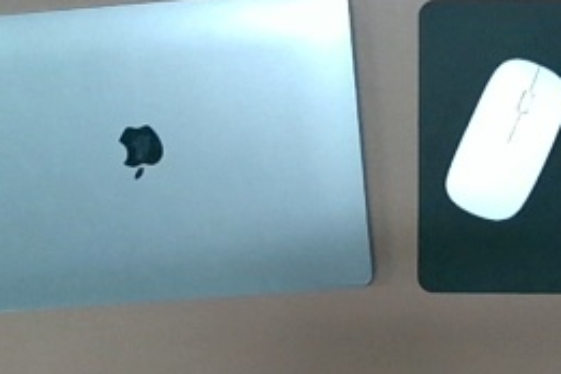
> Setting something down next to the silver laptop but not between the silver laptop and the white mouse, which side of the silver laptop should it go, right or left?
Left.
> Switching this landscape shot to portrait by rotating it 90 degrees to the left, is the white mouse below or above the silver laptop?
Above.
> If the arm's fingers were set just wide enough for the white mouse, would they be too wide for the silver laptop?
No.
